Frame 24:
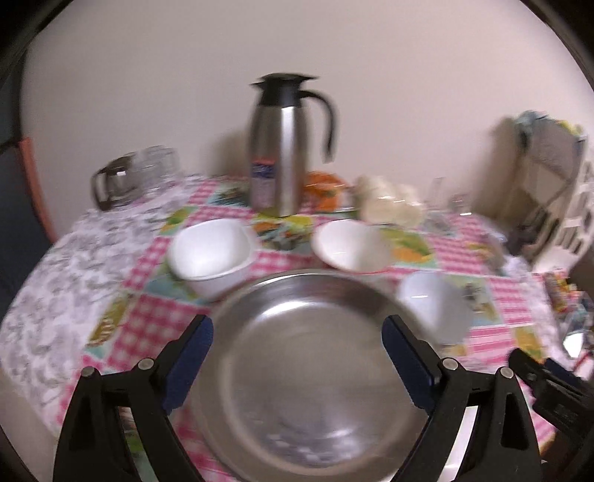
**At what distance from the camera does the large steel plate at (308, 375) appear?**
Around 19.8 cm.

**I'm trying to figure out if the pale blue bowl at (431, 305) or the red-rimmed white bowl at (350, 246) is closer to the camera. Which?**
Should be the pale blue bowl.

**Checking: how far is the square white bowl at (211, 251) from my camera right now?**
32.7 cm or so.

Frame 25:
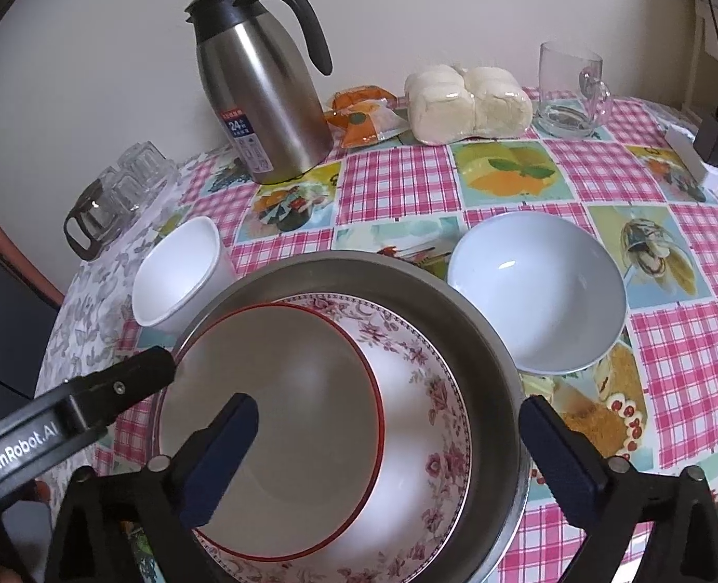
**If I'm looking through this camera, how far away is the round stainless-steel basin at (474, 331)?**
15.2 cm.

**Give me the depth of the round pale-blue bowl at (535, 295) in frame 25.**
Its depth is about 19.9 cm.

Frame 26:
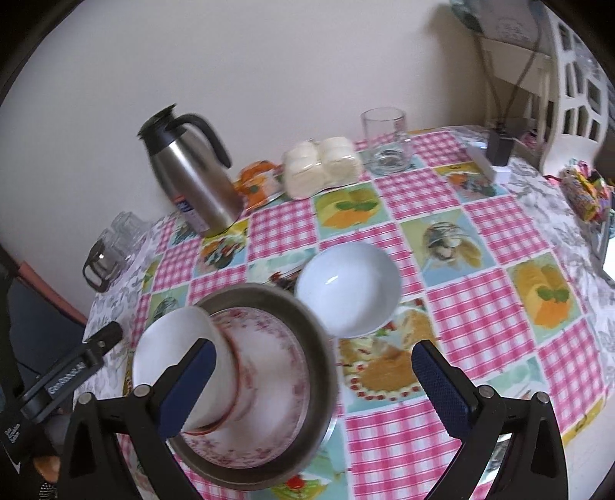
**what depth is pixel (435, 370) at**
Approximately 8.3 cm.

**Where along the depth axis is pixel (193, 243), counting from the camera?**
Looks like 47.2 cm.

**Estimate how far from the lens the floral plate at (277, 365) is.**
About 23.7 cm.

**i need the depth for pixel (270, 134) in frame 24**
Close to 34.8 cm.

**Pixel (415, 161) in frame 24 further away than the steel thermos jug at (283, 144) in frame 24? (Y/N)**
Y

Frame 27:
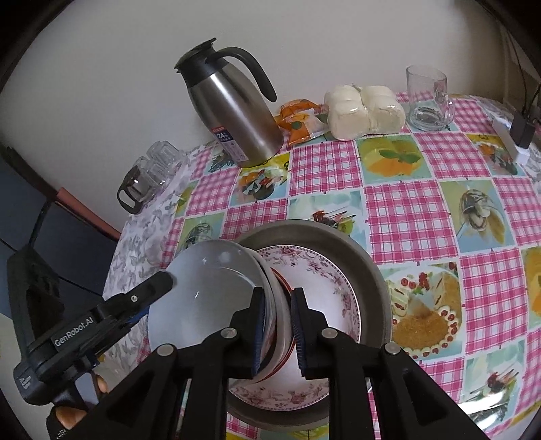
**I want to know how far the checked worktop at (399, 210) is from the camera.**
24.7 cm.

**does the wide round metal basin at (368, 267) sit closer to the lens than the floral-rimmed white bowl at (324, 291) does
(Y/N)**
Y

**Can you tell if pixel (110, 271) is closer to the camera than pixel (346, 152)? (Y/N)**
N

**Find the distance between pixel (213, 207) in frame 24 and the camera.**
The depth is 45.6 cm.

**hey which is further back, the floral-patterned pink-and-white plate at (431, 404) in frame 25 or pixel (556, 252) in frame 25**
Pixel (556, 252) in frame 25 is deeper.

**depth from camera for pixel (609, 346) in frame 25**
Close to 13.0 cm.

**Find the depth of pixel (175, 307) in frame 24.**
About 26.8 cm.

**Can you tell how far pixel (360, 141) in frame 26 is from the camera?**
That's 51.6 cm.

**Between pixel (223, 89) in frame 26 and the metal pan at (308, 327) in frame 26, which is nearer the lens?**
The metal pan at (308, 327) in frame 26 is the nearer one.

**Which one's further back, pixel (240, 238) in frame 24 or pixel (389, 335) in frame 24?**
Pixel (240, 238) in frame 24 is farther.

